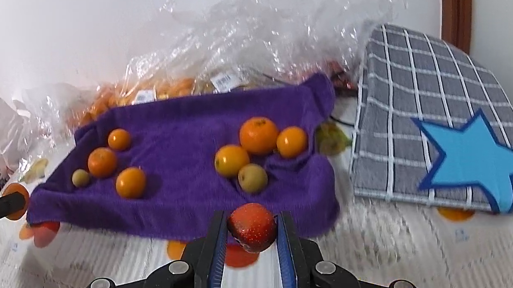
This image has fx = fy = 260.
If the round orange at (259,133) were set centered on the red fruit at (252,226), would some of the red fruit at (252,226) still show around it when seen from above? No.
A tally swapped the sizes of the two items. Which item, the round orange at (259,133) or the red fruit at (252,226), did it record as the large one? The red fruit.
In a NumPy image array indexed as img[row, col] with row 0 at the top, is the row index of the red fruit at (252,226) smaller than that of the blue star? No.
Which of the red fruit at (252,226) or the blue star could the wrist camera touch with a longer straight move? The blue star.
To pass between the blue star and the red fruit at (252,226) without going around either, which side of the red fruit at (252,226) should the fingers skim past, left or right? Right.
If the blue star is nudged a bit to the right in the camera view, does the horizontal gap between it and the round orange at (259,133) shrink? No.
